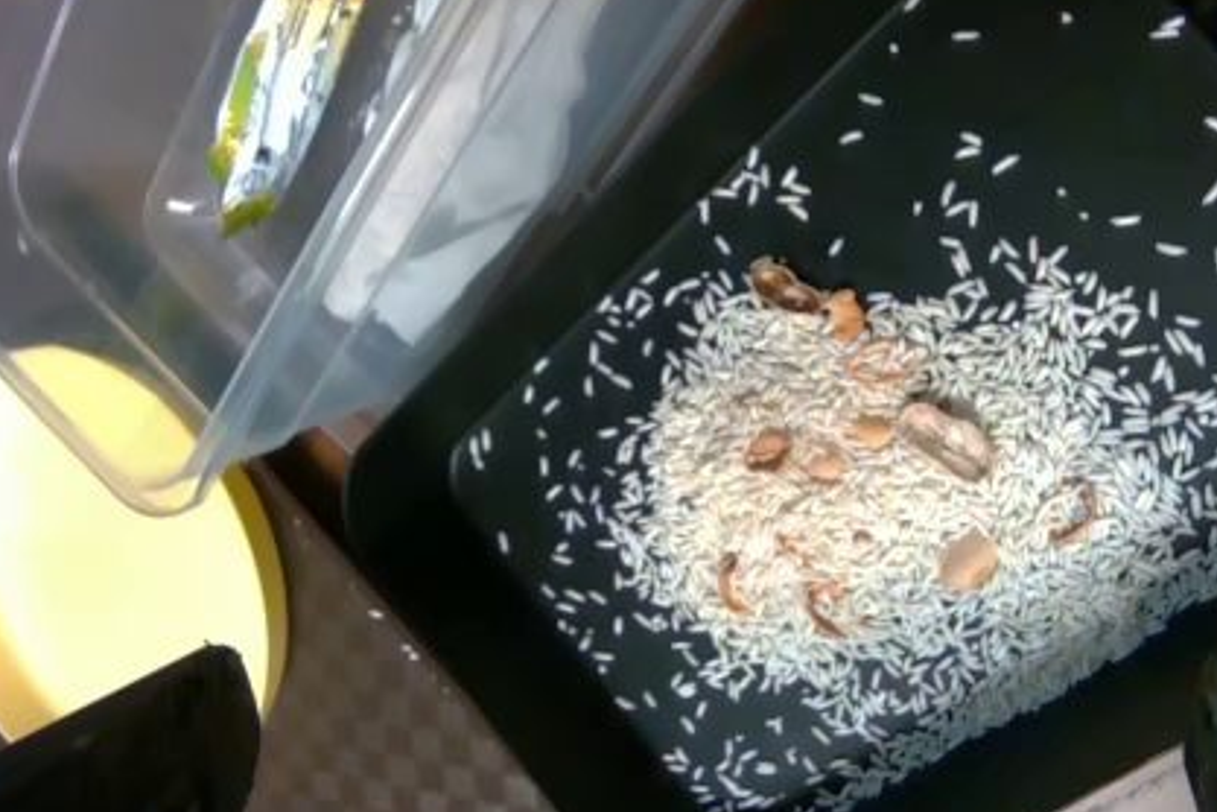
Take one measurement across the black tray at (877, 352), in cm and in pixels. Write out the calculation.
True size ~ 19.5 cm
Edge pixels: (667, 132), (1189, 679)
Size in the image = sqrt((1189 - 667)**2 + (679 - 132)**2) = 756 px
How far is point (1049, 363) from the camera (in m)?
0.241
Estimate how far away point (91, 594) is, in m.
0.379
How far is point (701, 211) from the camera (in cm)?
26.8
